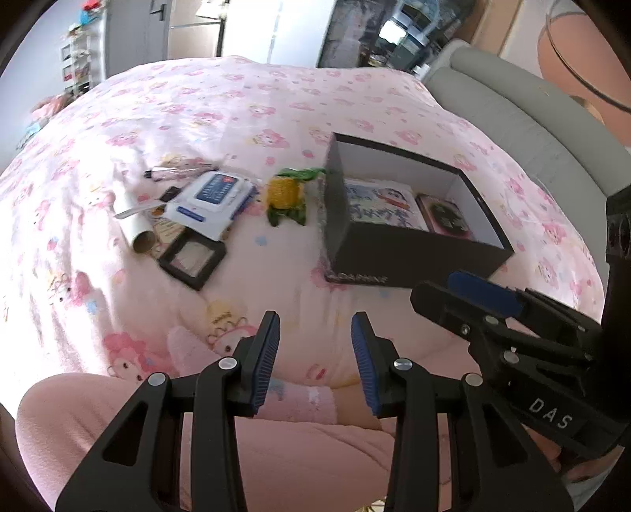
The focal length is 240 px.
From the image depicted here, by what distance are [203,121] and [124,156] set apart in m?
0.22

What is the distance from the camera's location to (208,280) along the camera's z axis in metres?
0.28

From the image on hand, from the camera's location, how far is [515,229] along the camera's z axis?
41.9cm

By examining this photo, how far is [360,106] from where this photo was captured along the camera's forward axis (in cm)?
76.4

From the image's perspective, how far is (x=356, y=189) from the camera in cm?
40.2

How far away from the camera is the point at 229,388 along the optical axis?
0.07m

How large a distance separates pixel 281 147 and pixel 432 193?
34.3 cm

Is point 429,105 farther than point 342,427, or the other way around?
point 429,105

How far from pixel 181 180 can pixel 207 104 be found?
365 millimetres

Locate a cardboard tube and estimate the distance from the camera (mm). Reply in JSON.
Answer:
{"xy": [133, 220], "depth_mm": 256}

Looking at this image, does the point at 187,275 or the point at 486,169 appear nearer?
the point at 187,275

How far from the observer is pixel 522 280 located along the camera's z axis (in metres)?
0.34

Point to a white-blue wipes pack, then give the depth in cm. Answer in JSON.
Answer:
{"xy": [214, 197], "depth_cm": 32.0}

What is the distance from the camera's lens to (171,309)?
235mm

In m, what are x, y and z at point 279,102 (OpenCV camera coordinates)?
(-0.102, -0.469, 0.626)

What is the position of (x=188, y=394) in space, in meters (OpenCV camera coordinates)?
(-0.041, 0.045, 0.063)

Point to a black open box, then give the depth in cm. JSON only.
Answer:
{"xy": [415, 255], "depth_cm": 29.1}

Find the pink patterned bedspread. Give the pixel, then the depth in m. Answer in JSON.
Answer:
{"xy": [275, 118], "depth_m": 0.556}

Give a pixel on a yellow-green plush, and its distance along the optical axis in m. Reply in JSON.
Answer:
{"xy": [285, 194], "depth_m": 0.356}

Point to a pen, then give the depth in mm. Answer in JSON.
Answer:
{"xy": [174, 171], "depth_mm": 352}

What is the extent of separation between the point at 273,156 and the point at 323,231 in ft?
0.70

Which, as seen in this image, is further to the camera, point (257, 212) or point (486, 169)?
point (486, 169)

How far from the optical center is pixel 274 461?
0.15 meters
